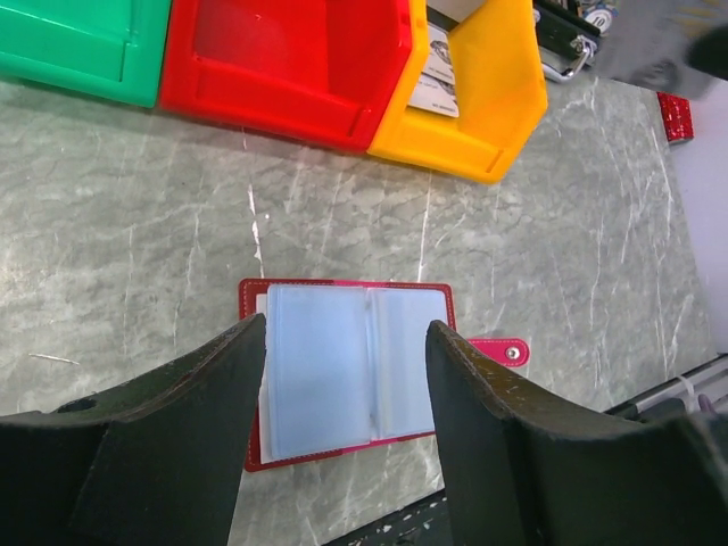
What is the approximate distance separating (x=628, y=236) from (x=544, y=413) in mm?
506

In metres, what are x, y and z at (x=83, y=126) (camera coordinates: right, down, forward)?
(-0.140, -0.075, 0.221)

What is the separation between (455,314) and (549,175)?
196 mm

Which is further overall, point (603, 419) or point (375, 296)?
point (375, 296)

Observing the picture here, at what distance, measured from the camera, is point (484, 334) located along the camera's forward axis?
1.144 feet

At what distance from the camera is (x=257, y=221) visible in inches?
10.35

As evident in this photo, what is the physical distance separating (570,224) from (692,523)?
0.447m

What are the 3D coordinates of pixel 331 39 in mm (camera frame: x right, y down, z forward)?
(-21, -162, 302)

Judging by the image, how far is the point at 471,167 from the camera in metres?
0.321

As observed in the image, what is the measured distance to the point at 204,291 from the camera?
240 millimetres

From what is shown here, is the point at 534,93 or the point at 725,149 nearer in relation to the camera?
the point at 534,93

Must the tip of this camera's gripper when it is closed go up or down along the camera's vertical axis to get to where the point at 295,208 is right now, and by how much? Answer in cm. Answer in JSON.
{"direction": "up", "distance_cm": 6.0}

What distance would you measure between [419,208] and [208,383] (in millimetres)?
260

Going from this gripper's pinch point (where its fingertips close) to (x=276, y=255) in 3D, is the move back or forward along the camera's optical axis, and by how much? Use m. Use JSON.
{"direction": "forward", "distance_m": 0.117}

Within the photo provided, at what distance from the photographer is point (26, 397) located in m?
0.192

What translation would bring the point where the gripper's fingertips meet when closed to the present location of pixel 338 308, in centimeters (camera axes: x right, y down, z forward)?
(-0.9, 0.2, 12.2)

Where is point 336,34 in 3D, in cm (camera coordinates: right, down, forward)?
(-1.8, -16.3, 29.8)

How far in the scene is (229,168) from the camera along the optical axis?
0.848 ft

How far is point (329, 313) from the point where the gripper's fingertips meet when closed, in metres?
0.119

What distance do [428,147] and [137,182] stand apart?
0.176 meters

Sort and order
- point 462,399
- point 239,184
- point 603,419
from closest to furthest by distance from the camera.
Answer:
point 603,419
point 462,399
point 239,184

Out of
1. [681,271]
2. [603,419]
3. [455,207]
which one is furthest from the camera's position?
[681,271]

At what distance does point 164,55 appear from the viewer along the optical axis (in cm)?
20.2

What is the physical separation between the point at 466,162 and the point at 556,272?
163 millimetres

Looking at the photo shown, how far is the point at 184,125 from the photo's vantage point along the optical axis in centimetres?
24.8

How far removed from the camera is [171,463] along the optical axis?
7.7 cm
